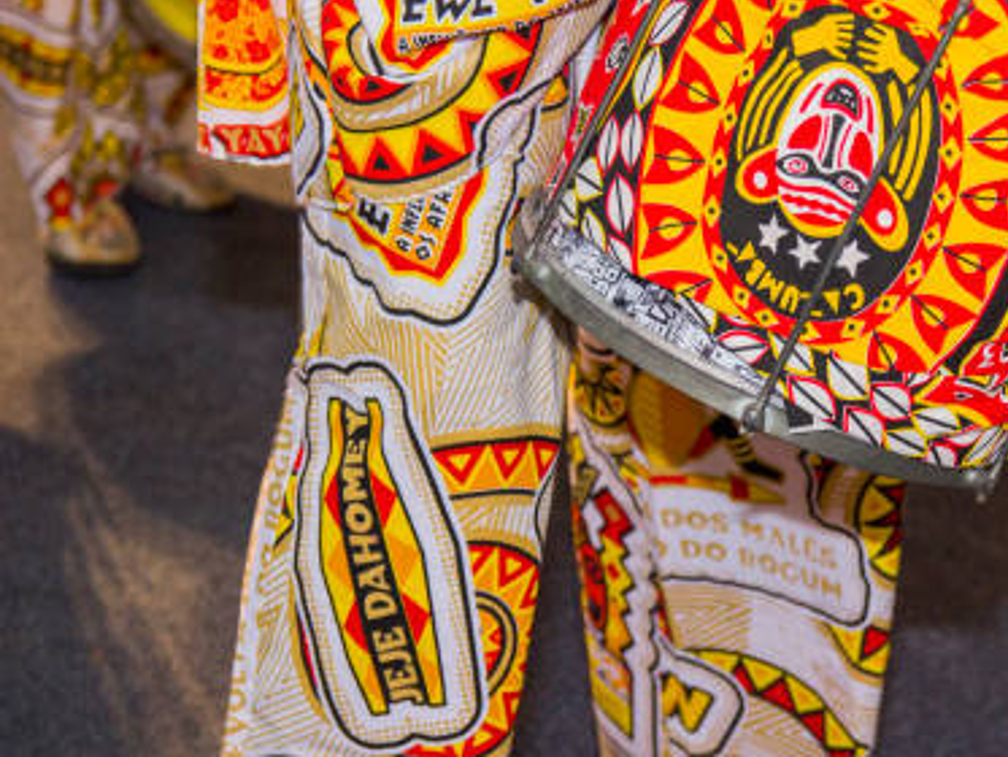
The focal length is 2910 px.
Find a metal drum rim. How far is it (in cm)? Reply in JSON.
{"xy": [701, 377], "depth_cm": 149.5}
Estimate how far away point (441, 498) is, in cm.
162.3
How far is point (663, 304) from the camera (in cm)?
148.5
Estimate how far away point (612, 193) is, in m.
1.487
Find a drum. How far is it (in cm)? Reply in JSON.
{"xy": [882, 174], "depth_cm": 144.1}
